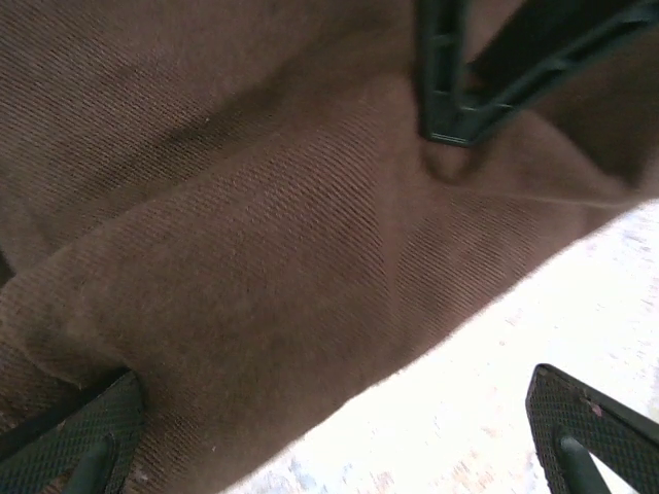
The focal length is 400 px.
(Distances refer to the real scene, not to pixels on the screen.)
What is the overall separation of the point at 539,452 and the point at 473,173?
2.88 inches

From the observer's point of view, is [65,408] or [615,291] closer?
[65,408]

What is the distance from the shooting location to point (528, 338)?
159 millimetres

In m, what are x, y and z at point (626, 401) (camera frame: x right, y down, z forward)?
(0.129, 0.065, 0.172)

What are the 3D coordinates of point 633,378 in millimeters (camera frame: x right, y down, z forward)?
(131, 55, 172)

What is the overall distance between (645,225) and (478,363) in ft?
0.30

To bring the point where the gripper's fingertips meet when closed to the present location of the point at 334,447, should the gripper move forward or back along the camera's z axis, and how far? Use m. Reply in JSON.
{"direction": "forward", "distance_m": 0.052}

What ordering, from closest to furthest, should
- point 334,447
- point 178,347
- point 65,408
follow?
point 65,408 → point 178,347 → point 334,447

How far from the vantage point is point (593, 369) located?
16.7 centimetres

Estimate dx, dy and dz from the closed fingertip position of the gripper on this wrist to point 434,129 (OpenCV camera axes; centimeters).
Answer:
(2.6, -6.5, 0.9)

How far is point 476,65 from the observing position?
0.10 m

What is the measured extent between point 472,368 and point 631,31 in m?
0.12

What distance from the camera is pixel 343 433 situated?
0.15 meters

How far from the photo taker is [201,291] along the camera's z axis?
93 millimetres

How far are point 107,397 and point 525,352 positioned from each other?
14.6 centimetres

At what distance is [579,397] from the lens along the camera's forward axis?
75mm

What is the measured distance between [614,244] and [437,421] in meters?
0.10

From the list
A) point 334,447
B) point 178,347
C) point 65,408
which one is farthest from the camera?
point 334,447

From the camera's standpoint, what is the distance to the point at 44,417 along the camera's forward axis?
70mm

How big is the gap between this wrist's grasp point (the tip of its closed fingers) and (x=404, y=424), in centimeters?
7.1

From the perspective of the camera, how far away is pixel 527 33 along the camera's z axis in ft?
0.29

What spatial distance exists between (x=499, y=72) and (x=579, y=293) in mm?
108

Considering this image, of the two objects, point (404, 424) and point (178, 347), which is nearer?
point (178, 347)

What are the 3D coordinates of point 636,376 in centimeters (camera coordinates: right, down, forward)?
(13.3, 5.4, 17.2)

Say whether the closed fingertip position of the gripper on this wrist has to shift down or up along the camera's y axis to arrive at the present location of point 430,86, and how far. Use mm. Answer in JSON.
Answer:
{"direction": "up", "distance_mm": 70}

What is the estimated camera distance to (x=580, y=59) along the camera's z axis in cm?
8.2

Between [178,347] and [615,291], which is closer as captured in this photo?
[178,347]
